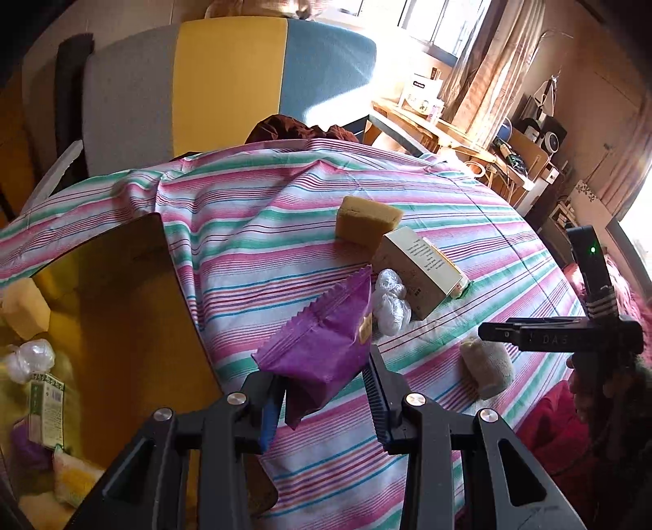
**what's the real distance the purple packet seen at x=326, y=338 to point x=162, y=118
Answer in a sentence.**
Taking depth into account, the purple packet seen at x=326, y=338 and point x=162, y=118 are 91.2 cm apart.

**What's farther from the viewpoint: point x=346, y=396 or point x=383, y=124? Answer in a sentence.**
From the camera's viewpoint, the farther of point x=346, y=396 and point x=383, y=124 is point x=383, y=124.

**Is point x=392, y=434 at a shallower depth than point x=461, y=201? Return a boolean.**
true

